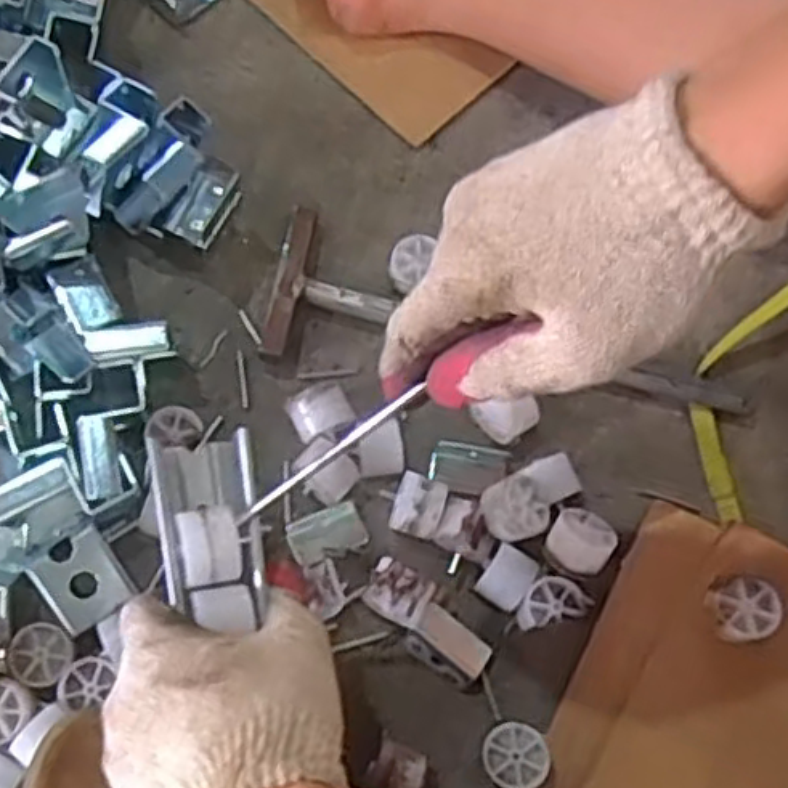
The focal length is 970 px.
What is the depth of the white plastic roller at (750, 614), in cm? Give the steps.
Edges: (708, 603), (783, 603)
True span ≈ 4.2 cm
Span in pixels = 783 - 708 = 75 px
Depth = focal length · true span / span in pixels = 970 · 4.2 / 75 = 54.3 cm
